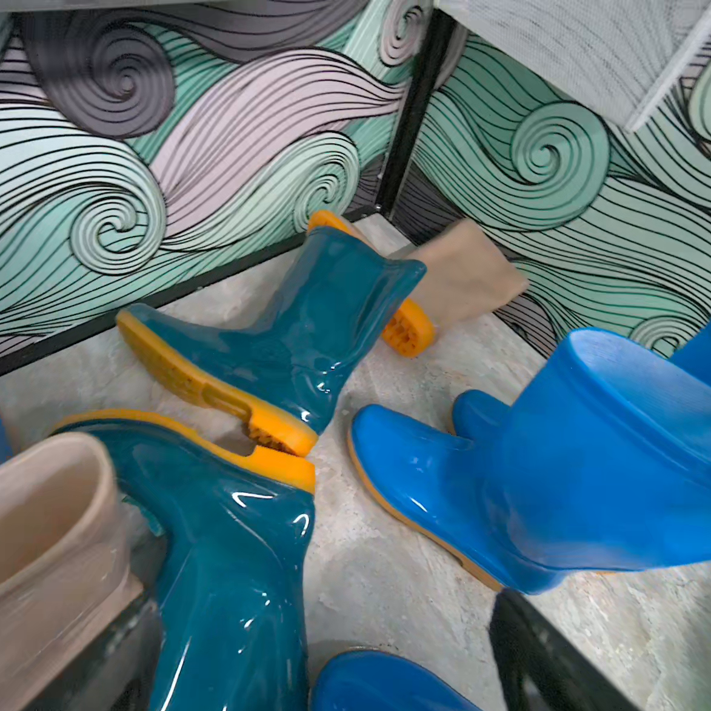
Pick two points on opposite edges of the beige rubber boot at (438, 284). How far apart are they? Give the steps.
Physical size: about 13.0 cm
Edge pixels: (415, 248), (462, 321)
Size in the image = sqrt((462 - 415)^2 + (321 - 248)^2) = 87 px
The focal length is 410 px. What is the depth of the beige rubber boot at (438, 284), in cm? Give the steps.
Depth = focal length * physical size / size in the image = 410 * 13.0 / 87 = 61.3 cm
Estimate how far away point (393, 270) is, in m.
0.509
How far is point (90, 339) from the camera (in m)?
0.487
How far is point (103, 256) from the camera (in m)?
0.483
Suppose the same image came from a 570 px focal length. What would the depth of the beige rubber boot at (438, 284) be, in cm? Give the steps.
Depth = focal length * physical size / size in the image = 570 * 13.0 / 87 = 85.2 cm
